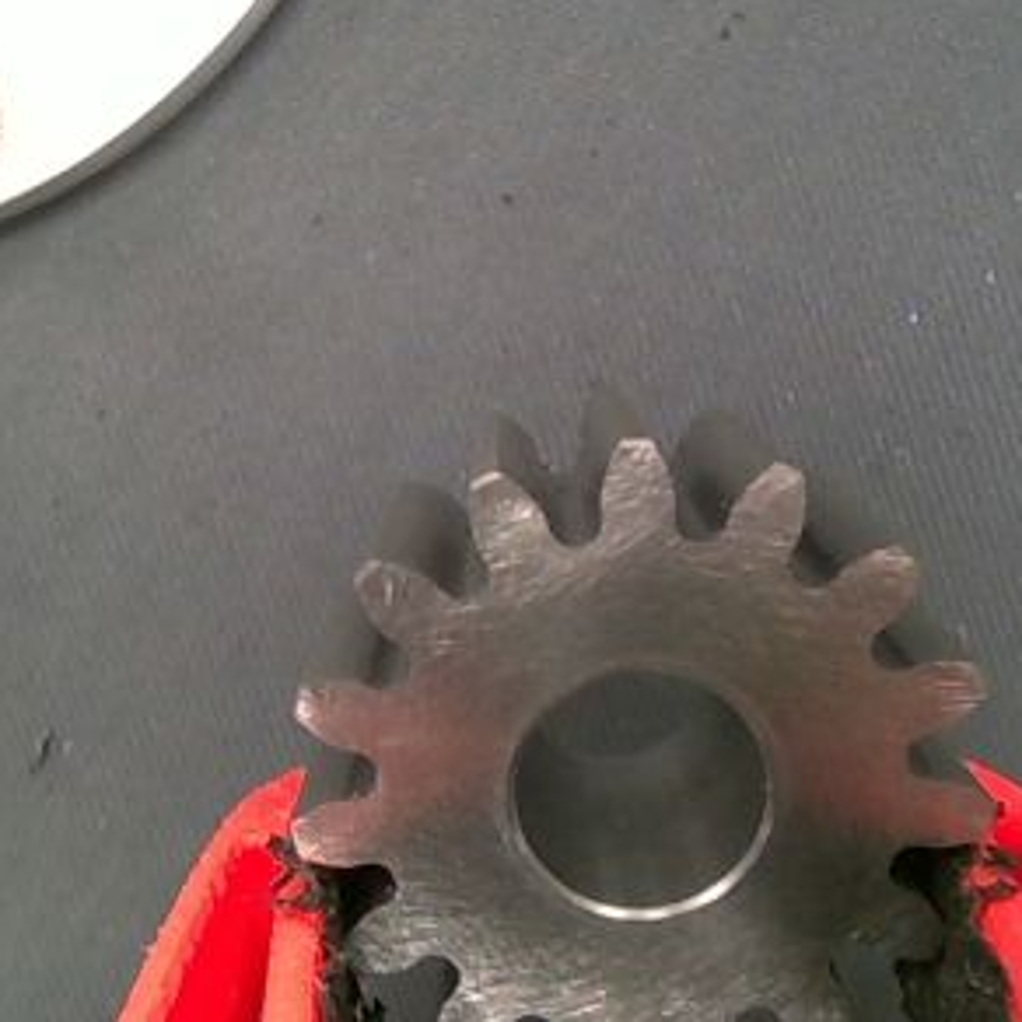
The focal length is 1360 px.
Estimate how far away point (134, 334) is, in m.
0.144
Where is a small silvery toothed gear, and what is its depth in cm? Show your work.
Position in the image: (698, 736)
Endpoints: (408, 535), (833, 961)
Apparent size = √((833 − 408)² + (961 − 535)²) = 602 px
Physical size ≈ 3.6 cm
Distance = focal length × physical size ÷ apparent size = 1360 × 3.6 ÷ 602 = 8.1 cm
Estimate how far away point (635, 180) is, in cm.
14.3
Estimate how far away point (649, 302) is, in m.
0.144
